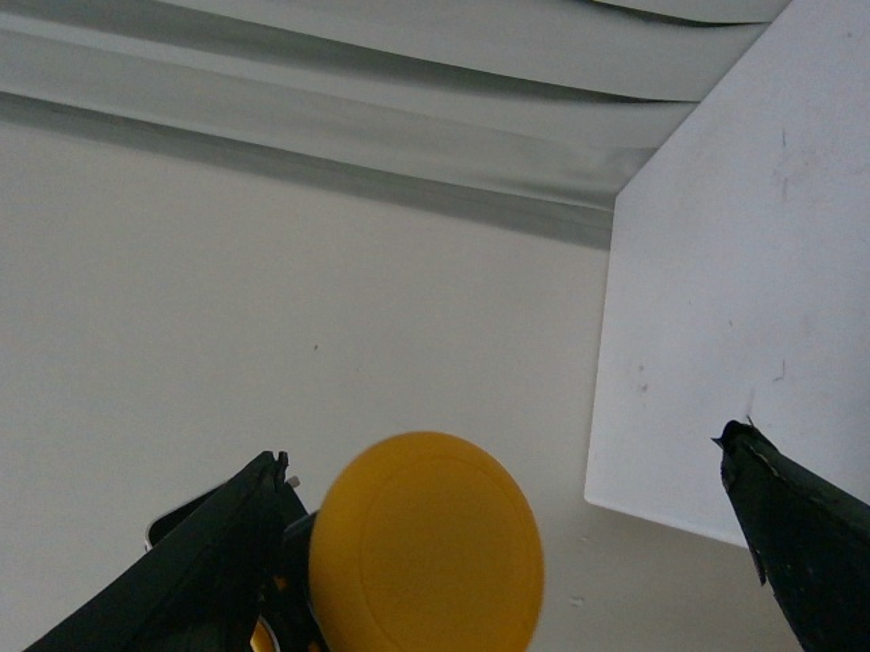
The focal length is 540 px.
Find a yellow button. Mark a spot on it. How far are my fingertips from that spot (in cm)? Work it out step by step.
Where the fingertips would meet: pixel (478, 454), depth ≈ 10.0 cm
Yellow button: pixel (427, 557), depth ≈ 7.7 cm
Ahead = object depth - fingertip depth = 7.7 - 10.0 = -2.3 cm
Right of the fingertips ≈ -0.9 cm
Down from the fingertips ≈ 1.0 cm
Straight-line distance = √(ahead² + right² + down²) = √((-2.3)² + (-0.9)² + 1.0²) = 2.7 cm
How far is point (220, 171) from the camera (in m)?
0.854
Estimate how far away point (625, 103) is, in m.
0.630
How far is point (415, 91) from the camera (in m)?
0.640
